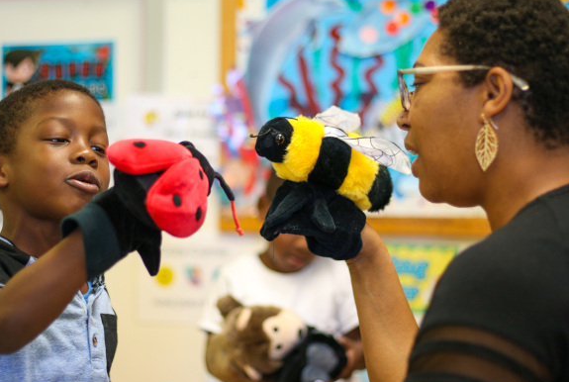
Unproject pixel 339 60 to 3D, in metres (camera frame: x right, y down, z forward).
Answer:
(0.21, -0.49, 2.35)

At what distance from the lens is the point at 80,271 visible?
757mm

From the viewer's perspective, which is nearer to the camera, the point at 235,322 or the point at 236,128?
the point at 235,322

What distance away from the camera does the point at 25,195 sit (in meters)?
1.06

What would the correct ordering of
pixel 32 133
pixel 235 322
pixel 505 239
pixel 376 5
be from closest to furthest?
1. pixel 505 239
2. pixel 32 133
3. pixel 235 322
4. pixel 376 5

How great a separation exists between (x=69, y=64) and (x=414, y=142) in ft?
6.60

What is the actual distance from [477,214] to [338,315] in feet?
2.44

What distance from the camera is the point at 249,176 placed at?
2.36 metres

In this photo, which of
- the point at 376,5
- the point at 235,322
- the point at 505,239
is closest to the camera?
the point at 505,239

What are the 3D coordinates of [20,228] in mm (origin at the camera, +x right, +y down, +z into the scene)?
(-466, 66, 1070)

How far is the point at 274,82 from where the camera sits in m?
2.36

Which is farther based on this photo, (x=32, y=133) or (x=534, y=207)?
(x=32, y=133)

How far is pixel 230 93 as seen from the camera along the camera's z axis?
2.38m

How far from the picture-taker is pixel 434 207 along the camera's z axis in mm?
2308

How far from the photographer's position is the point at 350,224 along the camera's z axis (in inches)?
41.6

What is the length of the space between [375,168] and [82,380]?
604 mm

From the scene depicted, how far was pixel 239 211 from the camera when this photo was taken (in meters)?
2.38

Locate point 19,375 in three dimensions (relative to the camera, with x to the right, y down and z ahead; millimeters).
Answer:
(-414, 288, 952)

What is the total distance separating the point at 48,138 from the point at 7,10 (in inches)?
71.4

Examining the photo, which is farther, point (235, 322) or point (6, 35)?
point (6, 35)

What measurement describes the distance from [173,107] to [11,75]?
76cm

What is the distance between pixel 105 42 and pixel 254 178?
869mm

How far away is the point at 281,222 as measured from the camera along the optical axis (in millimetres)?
1028
